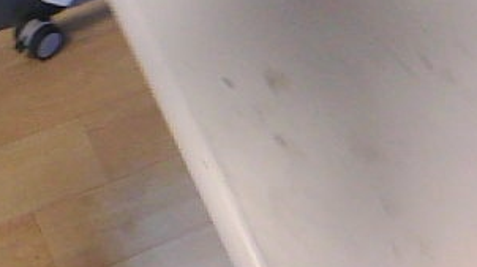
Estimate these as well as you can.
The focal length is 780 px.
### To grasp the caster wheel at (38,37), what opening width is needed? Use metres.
Maybe 0.074 m.

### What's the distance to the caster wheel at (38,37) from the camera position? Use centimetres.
Around 121.1 cm.

